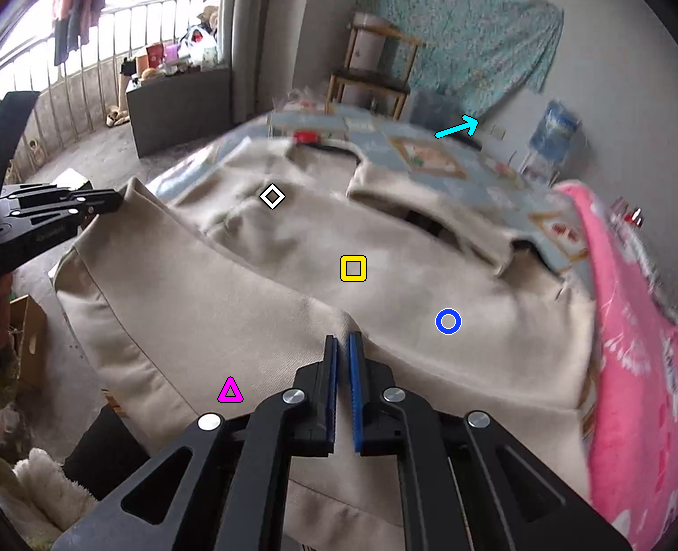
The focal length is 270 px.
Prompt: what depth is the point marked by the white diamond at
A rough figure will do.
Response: 0.27 meters.

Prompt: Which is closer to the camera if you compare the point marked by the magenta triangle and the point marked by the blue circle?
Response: The point marked by the magenta triangle.

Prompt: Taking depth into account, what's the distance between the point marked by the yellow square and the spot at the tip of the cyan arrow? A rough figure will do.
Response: 1.92 meters.

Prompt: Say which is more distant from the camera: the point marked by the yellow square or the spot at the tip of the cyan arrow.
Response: The spot at the tip of the cyan arrow.

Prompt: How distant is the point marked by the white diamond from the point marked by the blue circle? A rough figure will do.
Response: 0.21 meters.

